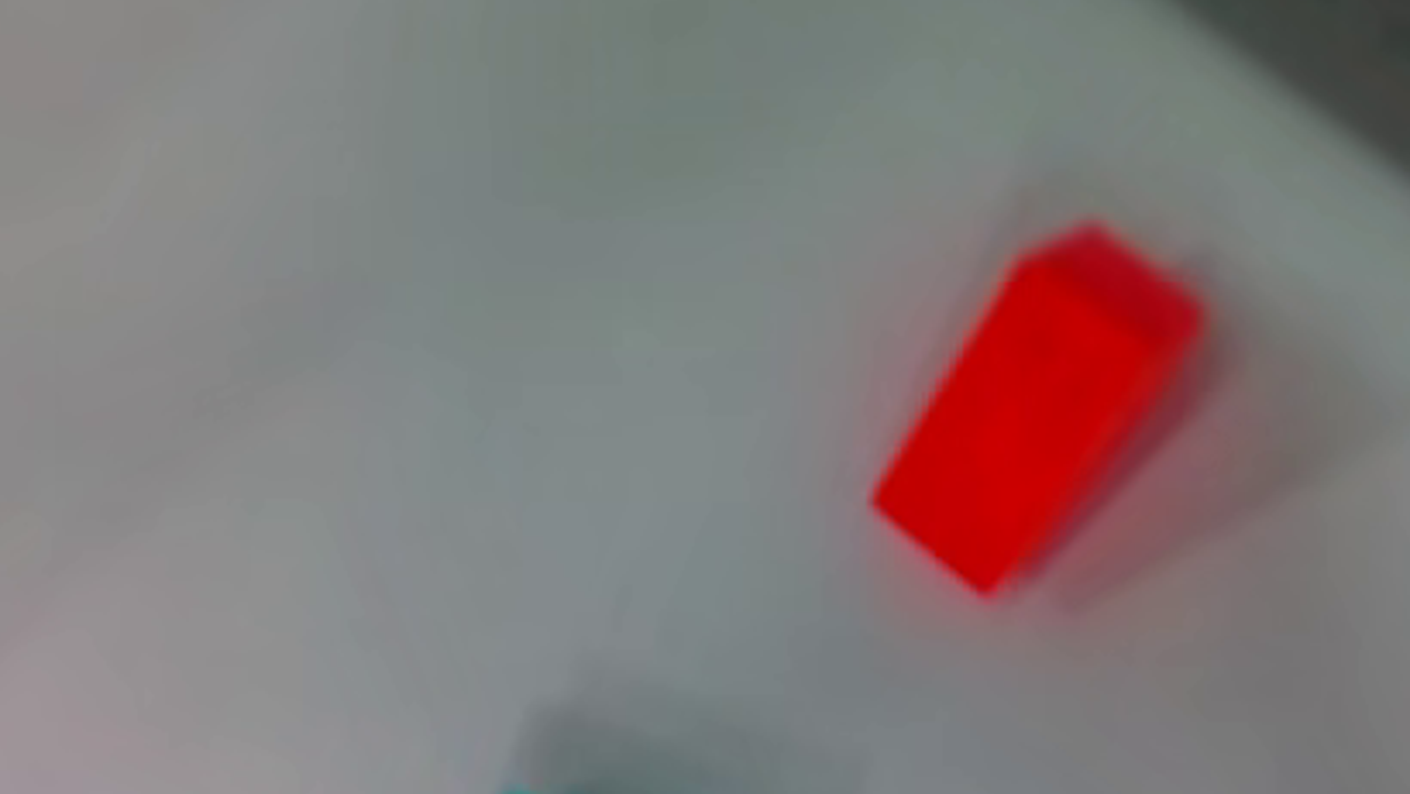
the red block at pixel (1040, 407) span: 4 centimeters
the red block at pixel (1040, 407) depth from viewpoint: 20 centimeters
